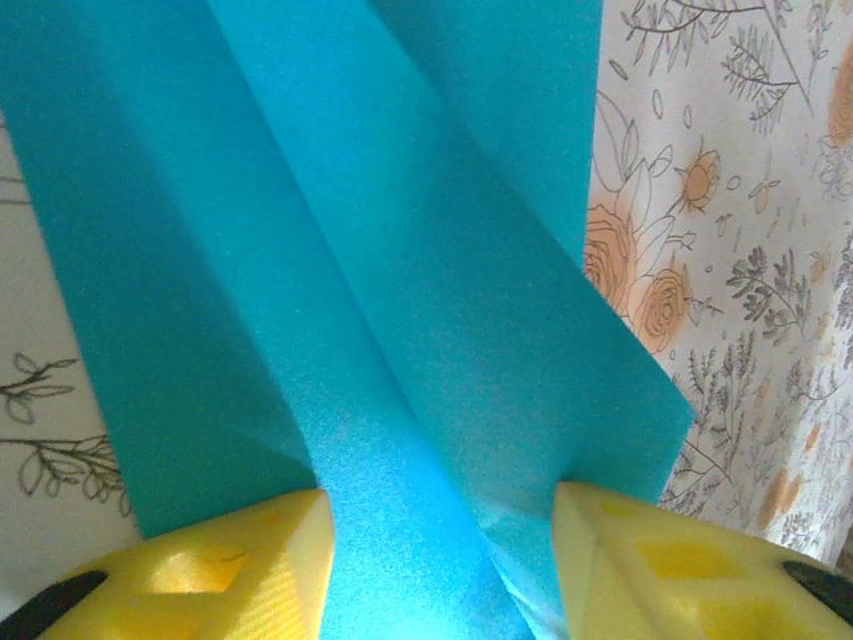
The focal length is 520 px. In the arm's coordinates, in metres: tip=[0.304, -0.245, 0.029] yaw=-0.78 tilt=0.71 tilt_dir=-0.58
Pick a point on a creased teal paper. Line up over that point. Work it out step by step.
Creased teal paper: pixel (220, 326)
Spot straight below the gripper: (411, 488)
Gap right in the picture ≈ -0.029 m
Gap up in the picture ≈ 0.040 m
Picture right, in the arm's axes = (cos(yaw), sin(yaw)) = (cos(-0.78), sin(-0.78)) = (0.711, -0.703)
Picture up, in the arm's axes = (-sin(yaw), cos(yaw)) = (0.703, 0.711)
Move = gap right × picture right + gap up × picture up = -0.029 × (0.711, -0.703) + 0.040 × (0.703, 0.711) = (0.008, 0.049) m
New position = tip + move = (0.304, -0.245) + (0.008, 0.049) = (0.312, -0.196) m
Length of the move = √(0.008² + 0.049²) = 0.050 m
Already lined up (within 0.02 m)? 0.050 ≥ 0.02, so no
